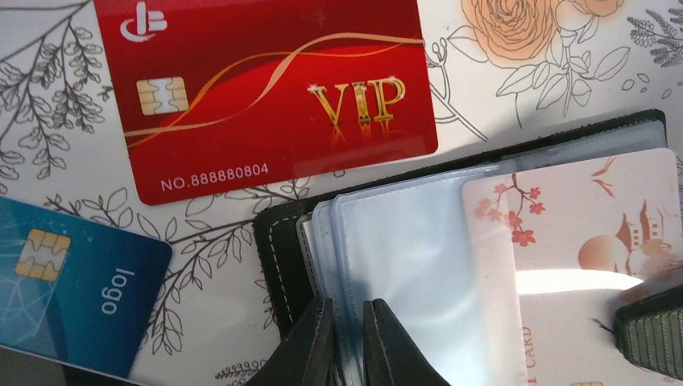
1. Lateral shift needed to align the end effector with the pale blossom card at (581, 217)?
65mm right
2. Is the red VIP card at (271, 88) positioned to the left or right of the gripper in this frame?
left
3. Compute the distance from the fingertips to the blue card at (84, 268).
~67mm
4. How much further along its pointing direction must the tool tip go to reach the level of the pale blossom card at (581, 217)?
~13mm
